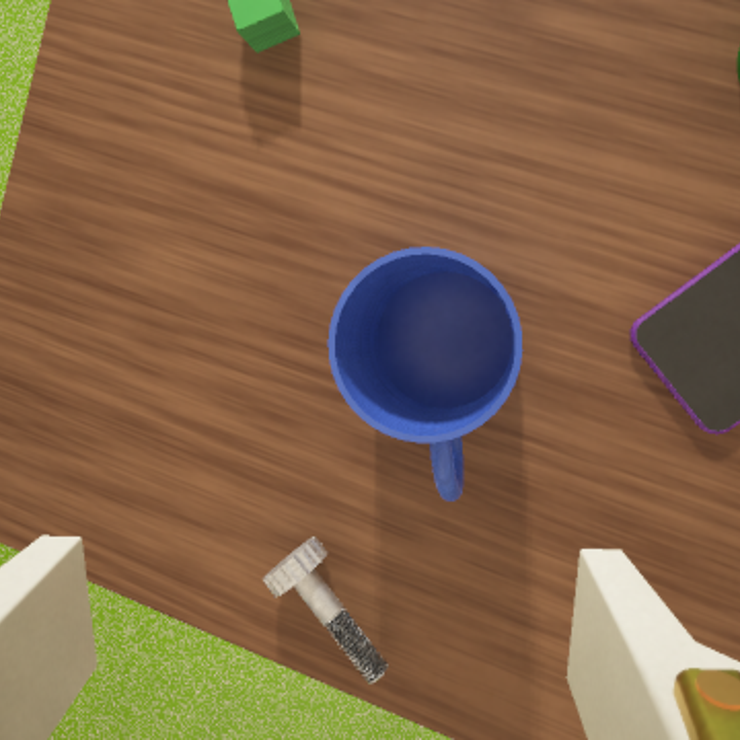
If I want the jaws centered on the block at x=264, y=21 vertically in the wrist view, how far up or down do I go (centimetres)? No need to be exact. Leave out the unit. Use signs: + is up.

15

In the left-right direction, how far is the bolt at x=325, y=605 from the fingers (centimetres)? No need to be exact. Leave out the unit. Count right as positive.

-3

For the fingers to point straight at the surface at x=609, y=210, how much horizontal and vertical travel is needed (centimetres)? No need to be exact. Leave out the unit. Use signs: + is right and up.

12, 6

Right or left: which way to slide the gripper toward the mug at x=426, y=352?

right

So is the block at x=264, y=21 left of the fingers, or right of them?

left

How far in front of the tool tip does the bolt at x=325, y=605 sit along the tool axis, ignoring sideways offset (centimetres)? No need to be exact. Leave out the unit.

23

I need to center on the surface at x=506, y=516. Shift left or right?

right

